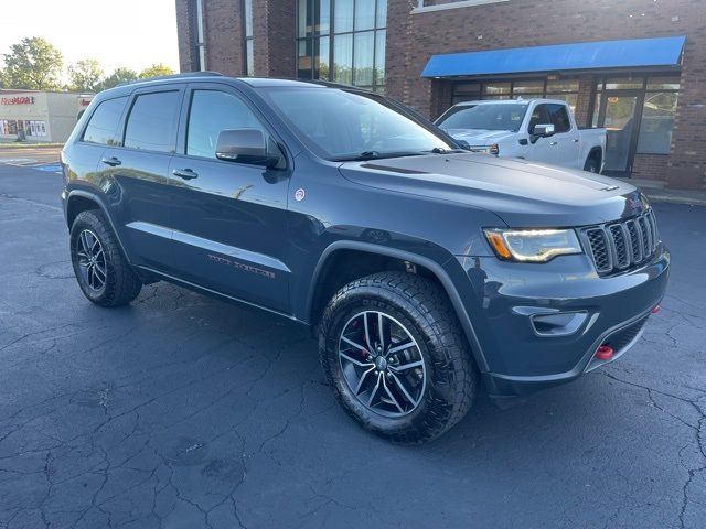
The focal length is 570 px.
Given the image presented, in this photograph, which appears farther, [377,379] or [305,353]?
[305,353]

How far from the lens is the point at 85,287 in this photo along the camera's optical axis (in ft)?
17.0

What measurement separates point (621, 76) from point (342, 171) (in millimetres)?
15070

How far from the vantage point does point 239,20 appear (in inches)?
976

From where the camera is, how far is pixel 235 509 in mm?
2525

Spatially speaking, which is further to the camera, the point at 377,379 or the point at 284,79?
the point at 284,79

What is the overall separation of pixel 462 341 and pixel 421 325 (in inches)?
8.5

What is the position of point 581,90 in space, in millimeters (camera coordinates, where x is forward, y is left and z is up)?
(15805, -6383, 4845)

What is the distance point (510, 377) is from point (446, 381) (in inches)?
11.9

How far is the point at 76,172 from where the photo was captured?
193 inches

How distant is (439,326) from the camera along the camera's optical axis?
2713mm

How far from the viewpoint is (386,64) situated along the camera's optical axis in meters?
19.2

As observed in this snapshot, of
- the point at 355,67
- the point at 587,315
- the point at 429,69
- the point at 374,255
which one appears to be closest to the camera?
the point at 587,315

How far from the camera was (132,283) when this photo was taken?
4879 mm

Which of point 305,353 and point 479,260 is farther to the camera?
point 305,353

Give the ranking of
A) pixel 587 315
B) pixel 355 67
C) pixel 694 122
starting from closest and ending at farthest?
pixel 587 315 → pixel 694 122 → pixel 355 67

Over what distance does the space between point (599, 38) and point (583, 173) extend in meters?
12.9

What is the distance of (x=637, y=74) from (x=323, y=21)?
1319 centimetres

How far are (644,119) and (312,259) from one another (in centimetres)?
1519

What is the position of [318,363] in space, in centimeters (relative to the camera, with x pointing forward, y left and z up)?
(402, 25, -70)

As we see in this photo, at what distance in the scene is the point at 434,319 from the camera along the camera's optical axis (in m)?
2.72

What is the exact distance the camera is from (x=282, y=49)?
80.5 ft

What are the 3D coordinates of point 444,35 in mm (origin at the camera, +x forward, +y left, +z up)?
(17359, -2787, 7010)
